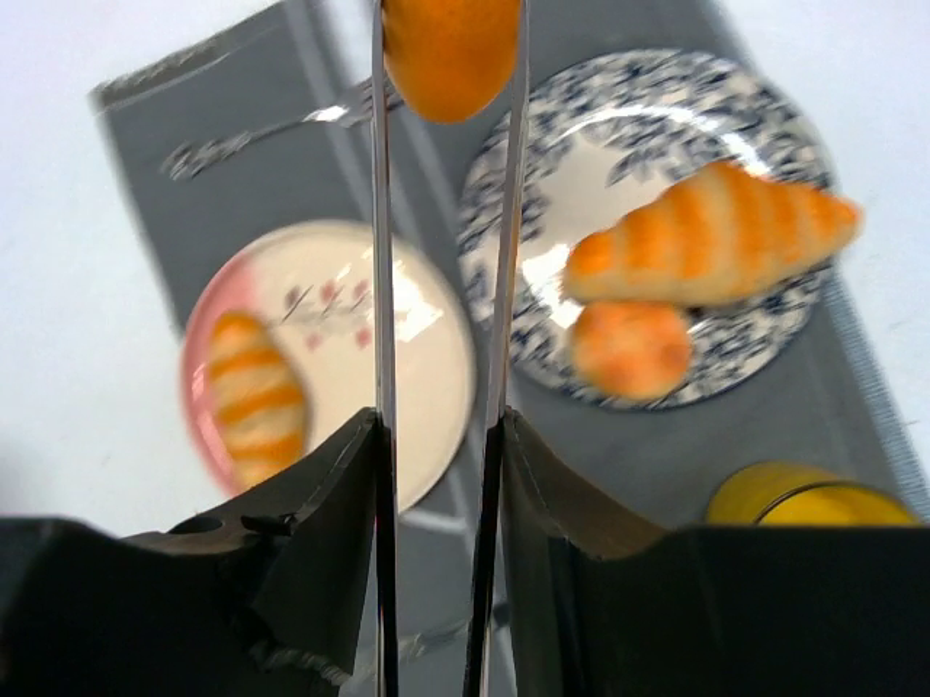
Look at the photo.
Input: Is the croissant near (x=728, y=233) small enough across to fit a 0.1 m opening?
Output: Yes.
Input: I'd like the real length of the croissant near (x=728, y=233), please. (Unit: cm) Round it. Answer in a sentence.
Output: Along its longest axis, the croissant near (x=728, y=233) measures 13 cm.
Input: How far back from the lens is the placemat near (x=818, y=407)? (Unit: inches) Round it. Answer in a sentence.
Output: The distance from the camera to the placemat near (x=818, y=407) is 13 in.
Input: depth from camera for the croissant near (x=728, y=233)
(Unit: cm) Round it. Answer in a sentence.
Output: Relative to the camera, the croissant near (x=728, y=233) sits at a depth of 28 cm.
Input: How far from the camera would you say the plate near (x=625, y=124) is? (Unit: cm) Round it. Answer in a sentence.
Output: The plate near (x=625, y=124) is at a depth of 36 cm.
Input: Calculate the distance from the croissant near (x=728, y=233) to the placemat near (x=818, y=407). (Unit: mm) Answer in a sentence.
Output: Between the croissant near (x=728, y=233) and the placemat near (x=818, y=407), the distance is 133 mm.
